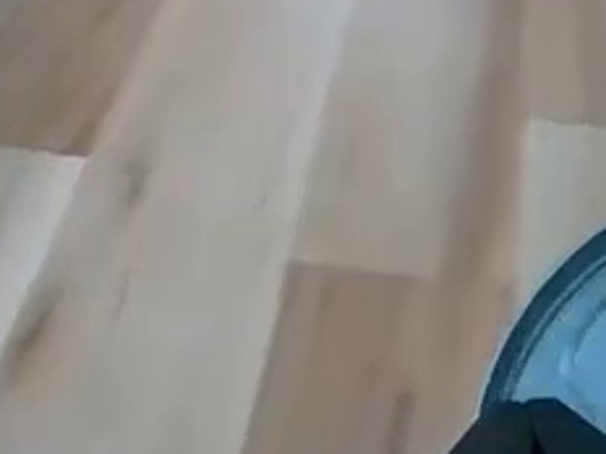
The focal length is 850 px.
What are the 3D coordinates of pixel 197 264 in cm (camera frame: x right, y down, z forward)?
(-1.4, 0.5, 12.2)

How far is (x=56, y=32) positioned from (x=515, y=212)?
0.269 ft

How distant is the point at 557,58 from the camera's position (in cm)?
14.7

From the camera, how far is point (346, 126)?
13.7cm

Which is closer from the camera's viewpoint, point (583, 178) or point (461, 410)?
point (461, 410)

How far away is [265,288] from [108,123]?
3.9cm

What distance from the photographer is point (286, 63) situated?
0.145 metres

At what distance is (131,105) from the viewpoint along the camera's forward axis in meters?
0.141

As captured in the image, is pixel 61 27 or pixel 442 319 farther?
pixel 61 27

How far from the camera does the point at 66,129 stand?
0.139m

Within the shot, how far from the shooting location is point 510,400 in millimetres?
108

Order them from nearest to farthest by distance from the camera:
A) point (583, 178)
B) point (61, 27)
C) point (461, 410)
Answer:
point (461, 410) → point (583, 178) → point (61, 27)

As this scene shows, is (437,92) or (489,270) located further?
(437,92)

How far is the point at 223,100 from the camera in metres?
0.140

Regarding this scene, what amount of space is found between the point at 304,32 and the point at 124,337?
0.063 m

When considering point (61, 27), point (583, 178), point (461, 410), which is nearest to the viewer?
point (461, 410)

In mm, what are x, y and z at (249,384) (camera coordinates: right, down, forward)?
(-7, 21, 112)

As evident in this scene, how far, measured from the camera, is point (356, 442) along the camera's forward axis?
0.106 meters

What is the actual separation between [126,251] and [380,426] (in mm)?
44

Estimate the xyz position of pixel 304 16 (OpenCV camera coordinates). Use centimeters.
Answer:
(0.1, -3.6, 15.2)

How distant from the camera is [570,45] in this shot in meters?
0.149

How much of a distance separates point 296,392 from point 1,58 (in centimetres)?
7.8

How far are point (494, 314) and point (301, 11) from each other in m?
0.067
